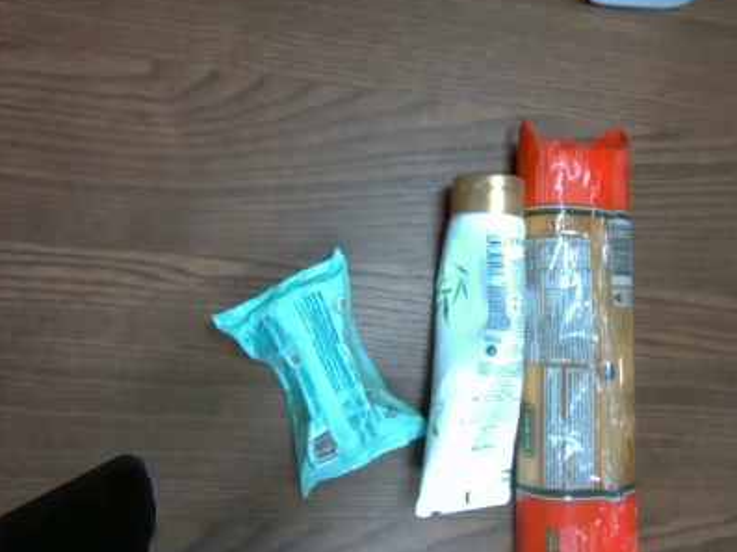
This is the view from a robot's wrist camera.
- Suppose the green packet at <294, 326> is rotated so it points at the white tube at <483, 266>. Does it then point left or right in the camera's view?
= right
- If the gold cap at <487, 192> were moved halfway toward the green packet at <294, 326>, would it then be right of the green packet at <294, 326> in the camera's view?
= yes
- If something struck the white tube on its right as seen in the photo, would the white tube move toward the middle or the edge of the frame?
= the middle
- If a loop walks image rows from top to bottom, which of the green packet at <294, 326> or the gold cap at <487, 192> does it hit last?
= the green packet
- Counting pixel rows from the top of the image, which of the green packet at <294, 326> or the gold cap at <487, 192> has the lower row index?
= the gold cap
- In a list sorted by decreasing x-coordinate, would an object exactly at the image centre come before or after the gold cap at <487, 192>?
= after
